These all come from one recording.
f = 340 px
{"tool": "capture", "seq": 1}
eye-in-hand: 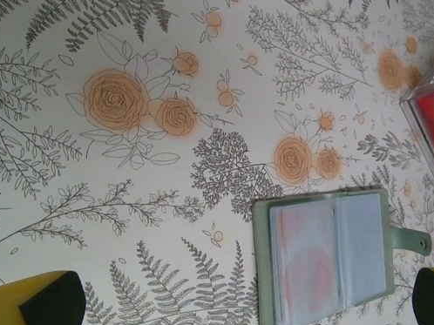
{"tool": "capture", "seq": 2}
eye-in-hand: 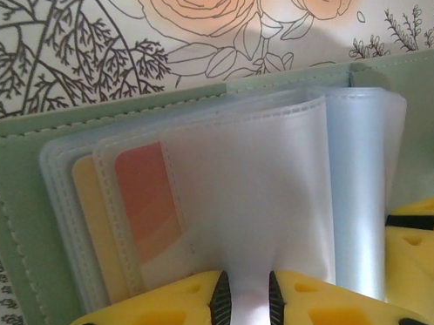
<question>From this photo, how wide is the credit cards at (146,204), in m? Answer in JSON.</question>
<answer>{"estimate_m": 0.011}</answer>
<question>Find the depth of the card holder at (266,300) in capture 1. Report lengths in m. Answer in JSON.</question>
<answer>{"estimate_m": 0.258}</answer>
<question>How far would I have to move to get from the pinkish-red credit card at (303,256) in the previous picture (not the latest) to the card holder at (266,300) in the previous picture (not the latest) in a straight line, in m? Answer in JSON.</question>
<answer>{"estimate_m": 0.044}</answer>
